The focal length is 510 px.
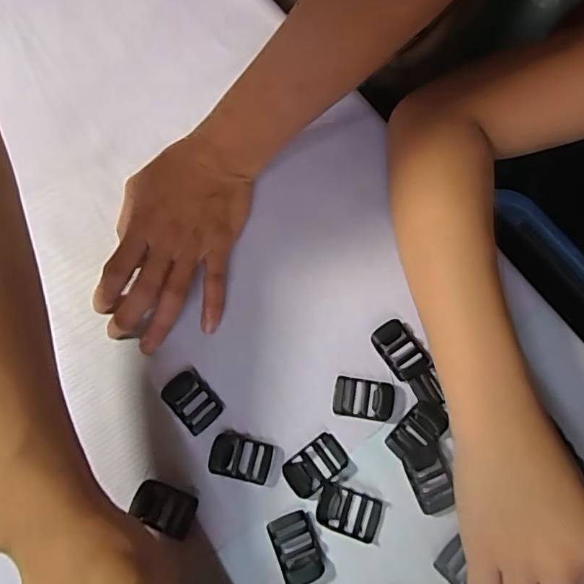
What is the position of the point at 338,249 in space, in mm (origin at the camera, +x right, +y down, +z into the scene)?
(35, -31, 373)

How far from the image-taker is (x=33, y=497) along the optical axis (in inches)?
9.28

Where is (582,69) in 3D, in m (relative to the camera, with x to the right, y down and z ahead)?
(0.175, -0.134, 0.293)

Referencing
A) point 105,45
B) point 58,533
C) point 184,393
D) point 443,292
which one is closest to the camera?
point 58,533

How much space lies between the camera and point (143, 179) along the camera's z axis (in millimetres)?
353

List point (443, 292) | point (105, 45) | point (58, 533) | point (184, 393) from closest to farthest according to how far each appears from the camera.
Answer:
point (58, 533), point (443, 292), point (184, 393), point (105, 45)

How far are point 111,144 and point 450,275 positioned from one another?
0.919 feet

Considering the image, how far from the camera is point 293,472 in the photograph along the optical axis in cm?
32.7

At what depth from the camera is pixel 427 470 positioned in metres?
0.321

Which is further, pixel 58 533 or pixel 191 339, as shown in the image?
pixel 191 339

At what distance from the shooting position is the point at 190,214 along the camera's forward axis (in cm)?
34.6

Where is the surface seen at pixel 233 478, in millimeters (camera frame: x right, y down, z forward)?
(-36, 116, 325)

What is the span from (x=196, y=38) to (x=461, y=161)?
255 millimetres

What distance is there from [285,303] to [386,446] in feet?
0.380

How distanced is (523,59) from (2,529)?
0.391m

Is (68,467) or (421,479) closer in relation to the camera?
(68,467)

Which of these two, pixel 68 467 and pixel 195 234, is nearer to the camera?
pixel 68 467

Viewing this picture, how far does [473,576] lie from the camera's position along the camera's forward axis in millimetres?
267

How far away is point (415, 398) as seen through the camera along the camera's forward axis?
33.4 cm

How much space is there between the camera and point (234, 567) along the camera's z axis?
315 mm

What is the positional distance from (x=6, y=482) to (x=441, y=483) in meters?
0.238

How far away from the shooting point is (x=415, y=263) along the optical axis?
0.323 meters

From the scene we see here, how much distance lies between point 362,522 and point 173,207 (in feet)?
0.769
